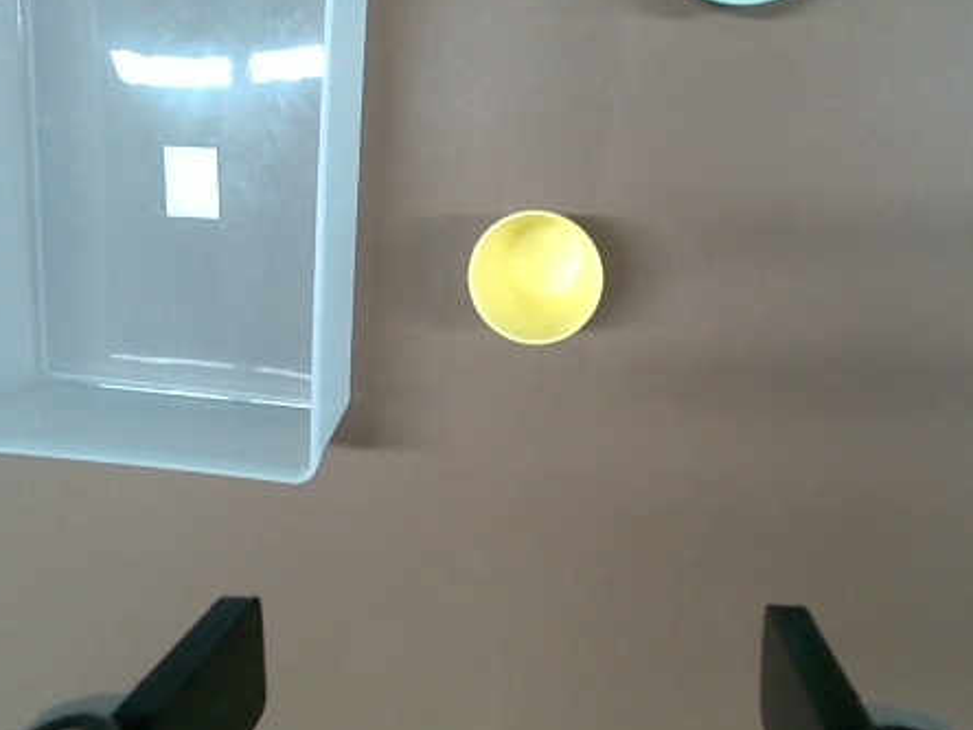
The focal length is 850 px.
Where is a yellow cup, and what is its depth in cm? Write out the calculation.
Position in the image: (533, 266)
Endpoints: (467, 277), (601, 277)
Span in pixels = 601 - 467 = 134 px
True span ~ 8.4 cm
Distance = focal length * true span / span in pixels = 850 * 8.4 / 134 = 53.3 cm
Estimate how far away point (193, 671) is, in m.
0.123
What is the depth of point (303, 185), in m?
0.556
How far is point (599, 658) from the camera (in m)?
0.625
